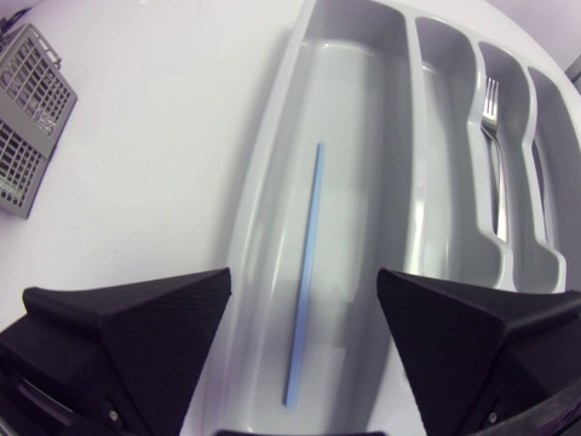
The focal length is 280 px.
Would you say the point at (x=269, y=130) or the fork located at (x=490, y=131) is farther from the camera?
the fork located at (x=490, y=131)
